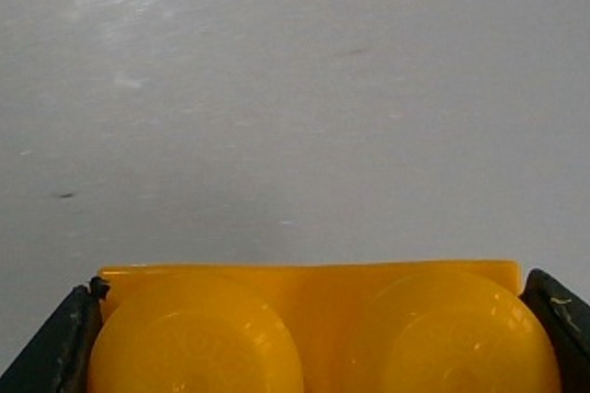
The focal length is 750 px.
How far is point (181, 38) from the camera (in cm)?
23.2
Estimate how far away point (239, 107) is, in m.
0.225
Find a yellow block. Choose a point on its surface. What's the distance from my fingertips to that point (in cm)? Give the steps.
Where the fingertips would meet: pixel (288, 277), depth ≈ 10.2 cm
Yellow block: pixel (402, 375), depth ≈ 8.6 cm
Forward = object depth - fingertip depth = 8.6 - 10.2 = -1.6 cm
Right of the fingertips ≈ 1.2 cm
Down from the fingertips ≈ 0.8 cm
Straight-line distance = √(forward² + right² + down²) = √((-1.6)² + 1.2² + 0.8²) = 2.2 cm
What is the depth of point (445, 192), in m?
0.216
